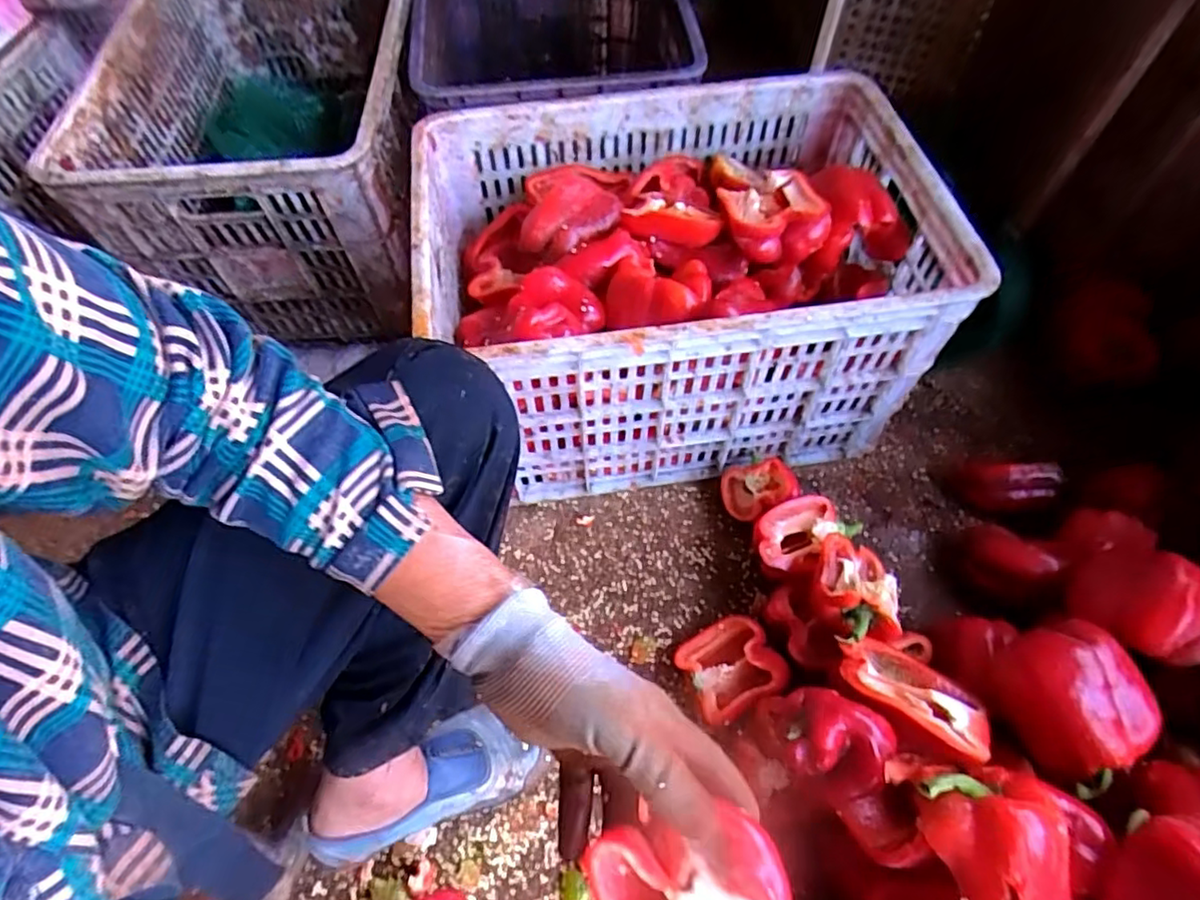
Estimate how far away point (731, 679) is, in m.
0.62
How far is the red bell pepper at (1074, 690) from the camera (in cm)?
51.6
